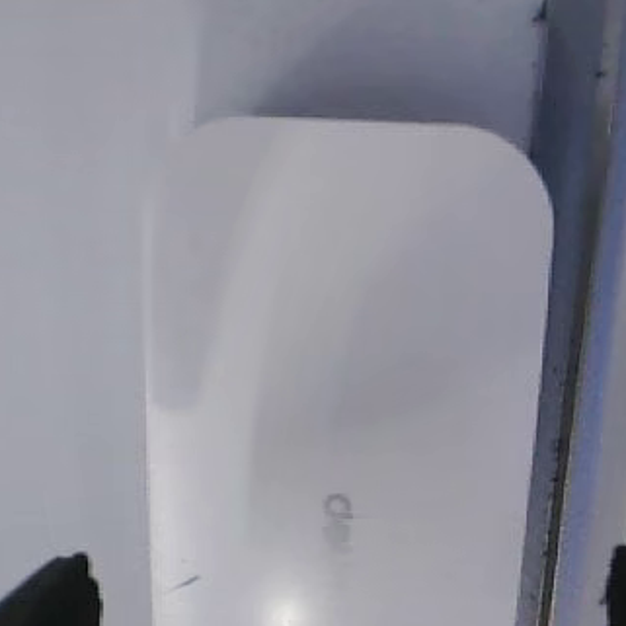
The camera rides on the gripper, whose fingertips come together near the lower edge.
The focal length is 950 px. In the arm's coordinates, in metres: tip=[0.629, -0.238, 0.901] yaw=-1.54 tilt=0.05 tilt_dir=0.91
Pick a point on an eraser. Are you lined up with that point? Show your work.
Eraser: pixel (344, 371)
Spot straight below the gripper: (353, 476)
Offset right in the image ≈ -0.001 m
Offset up in the image ≈ 0.018 m
Image right, in the arm's axes = (cos(yaw), sin(yaw)) = (cos(-1.54), sin(-1.54)) = (0.031, -1.000)
Image up, in the arm's axes = (-sin(yaw), cos(yaw)) = (1.000, 0.031)
Move = offset right · image right + offset up · image up = -0.001 · (0.031, -1.000) + 0.018 · (1.000, 0.031) = (0.018, 0.002) m
New position = tip + move = (0.629, -0.238) + (0.018, 0.002) = (0.647, -0.236) m
Length of the move = √(0.018² + 0.002²) = 0.018 m
Lined up (within 0.02 m)? 0.018 < 0.02, so yes
